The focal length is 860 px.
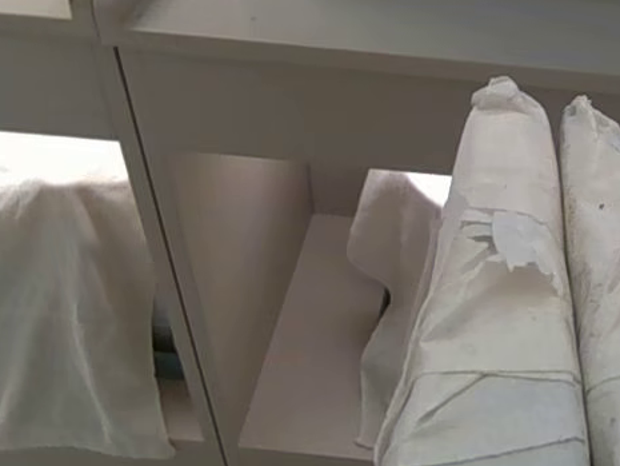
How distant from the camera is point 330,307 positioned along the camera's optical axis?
3.403ft

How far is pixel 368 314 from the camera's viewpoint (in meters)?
1.023

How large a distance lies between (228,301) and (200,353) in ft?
0.187

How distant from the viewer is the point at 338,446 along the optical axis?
91.9cm

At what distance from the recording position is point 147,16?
578mm

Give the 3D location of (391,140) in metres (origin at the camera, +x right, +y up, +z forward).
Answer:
(0.057, 0.064, 0.591)

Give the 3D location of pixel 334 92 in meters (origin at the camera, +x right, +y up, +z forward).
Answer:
(0.017, 0.092, 0.570)

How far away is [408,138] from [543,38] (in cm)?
11.3

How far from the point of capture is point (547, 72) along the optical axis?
1.689ft

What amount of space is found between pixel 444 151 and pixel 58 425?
57.0 cm

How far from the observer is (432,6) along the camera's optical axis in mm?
568

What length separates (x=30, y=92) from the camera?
2.089ft

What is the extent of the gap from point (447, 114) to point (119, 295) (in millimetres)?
480

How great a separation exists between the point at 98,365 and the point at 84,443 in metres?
0.092

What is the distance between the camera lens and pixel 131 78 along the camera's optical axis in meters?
0.610

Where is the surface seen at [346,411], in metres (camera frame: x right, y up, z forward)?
(0.042, -0.190, 0.943)

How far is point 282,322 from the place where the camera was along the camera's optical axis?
3.384 ft
